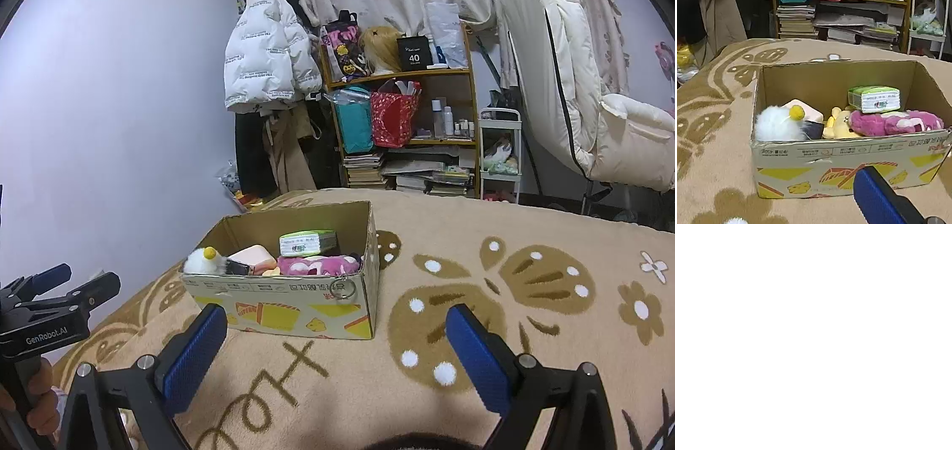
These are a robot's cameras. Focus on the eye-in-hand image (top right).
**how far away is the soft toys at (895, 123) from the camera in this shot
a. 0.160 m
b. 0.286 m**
b. 0.286 m

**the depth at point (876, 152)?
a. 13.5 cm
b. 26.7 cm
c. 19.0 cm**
b. 26.7 cm

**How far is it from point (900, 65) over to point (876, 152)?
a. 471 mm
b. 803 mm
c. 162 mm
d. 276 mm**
c. 162 mm

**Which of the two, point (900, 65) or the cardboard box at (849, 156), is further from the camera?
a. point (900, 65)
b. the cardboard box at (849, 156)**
a. point (900, 65)

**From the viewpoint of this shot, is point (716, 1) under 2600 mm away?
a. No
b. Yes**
b. Yes

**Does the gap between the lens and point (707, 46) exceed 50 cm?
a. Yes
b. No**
a. Yes

